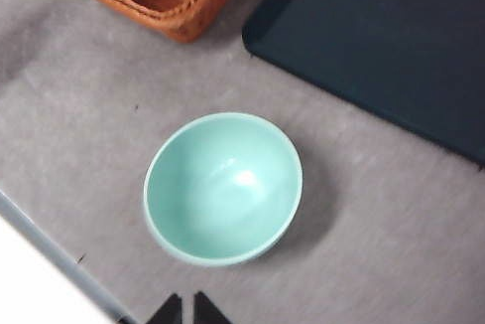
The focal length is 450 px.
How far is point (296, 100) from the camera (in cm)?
39.9
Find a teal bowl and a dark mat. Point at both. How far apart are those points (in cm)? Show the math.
Teal bowl: at (223, 189), depth ≈ 38.8 cm
Dark mat: at (386, 53), depth ≈ 38.6 cm
Difference in the image plane ≈ 18.1 cm
Depth difference = 38.8 - 38.6 = 0.2 cm
Straight-line distance = sqrt(difference in the image plane^2 + depth difference^2) = sqrt(18.1^2 + 0.2^2) = 18.1 cm
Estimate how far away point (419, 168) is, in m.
0.346
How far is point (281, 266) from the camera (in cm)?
35.0
